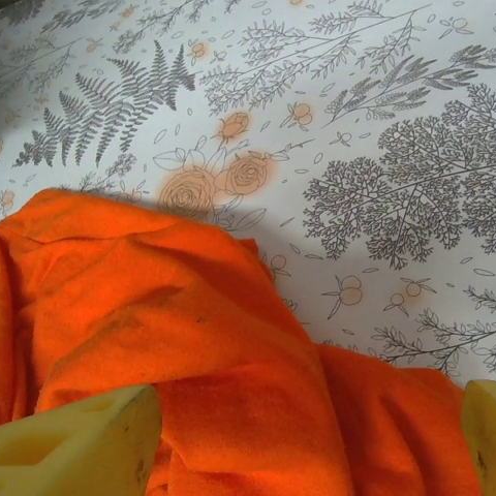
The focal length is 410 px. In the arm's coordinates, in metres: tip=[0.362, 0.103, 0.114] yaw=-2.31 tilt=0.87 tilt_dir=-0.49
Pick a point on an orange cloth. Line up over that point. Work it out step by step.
Orange cloth: at (109, 295)
Where the gripper would land: (364, 406)
Error right in the image ≈ -0.139 m
Error up in the image ≈ 0.060 m
Image right, in the arm's axes = (cos(yaw), sin(yaw)) = (cos(-2.31), sin(-2.31)) = (-0.674, -0.739)
Image up, in the arm's axes = (-sin(yaw), cos(yaw)) = (0.739, -0.674)
Move = error right * image right + error up * image up = -0.139 * (-0.674, -0.739) + 0.060 * (0.739, -0.674) = (0.138, 0.062) m
Target = tip + move = (0.362, 0.103) + (0.138, 0.062) = (0.500, 0.165) m
Distance to move = sqrt(0.138^2 + 0.062^2) = 0.151 m
Lined up to begin with (within 0.02 m)? 0.151 >= 0.02, so no
